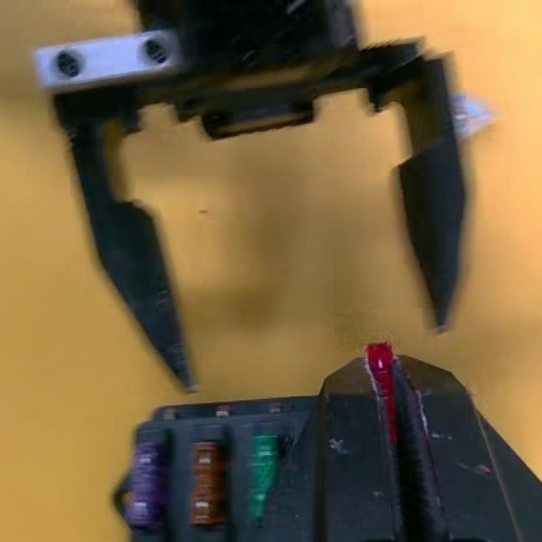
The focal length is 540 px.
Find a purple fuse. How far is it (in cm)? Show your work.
Pixel: (149, 460)
Edge pixels: (145, 529), (151, 444)
Span in the image = sqrt((151 - 145)^2 + (529 - 444)^2) = 85 px
Physical span ≈ 2.2 cm
Distance = focal length * physical span / span in the image = 540 * 2.2 / 85 = 14.0 cm
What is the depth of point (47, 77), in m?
0.115
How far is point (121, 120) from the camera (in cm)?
12.8
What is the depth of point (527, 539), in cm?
6.1
